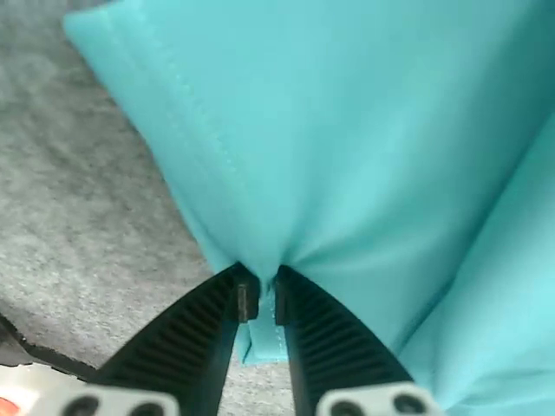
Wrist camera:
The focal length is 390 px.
Check: the teal shirt near (347, 130) nearer than 4 centimetres to camera? True or false?
False.
How far is the spot at (294, 214) from where the picture was taken? No need to be exact. Don't use digits.
Ten centimetres.
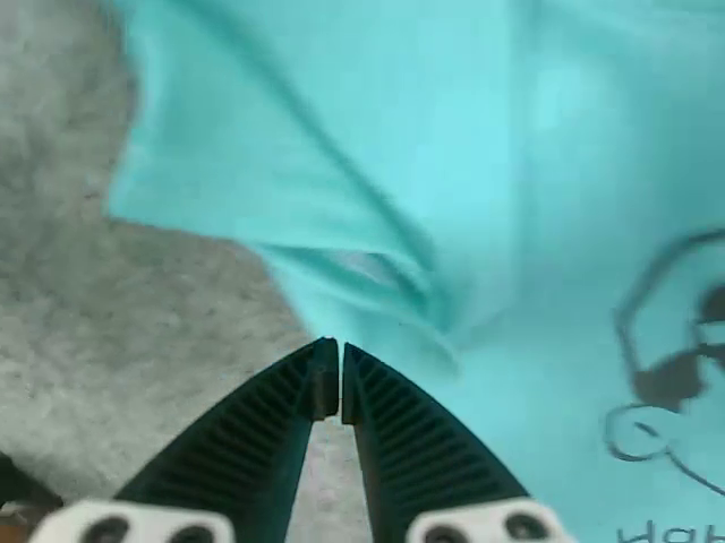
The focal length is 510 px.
Check: the teal shirt near (284, 136) nearer than 20 centimetres to camera? True or false?
True.
How far is the spot at (324, 312) from where the picture was taken? No need to be exact. Don't use digits.
Seventeen centimetres.
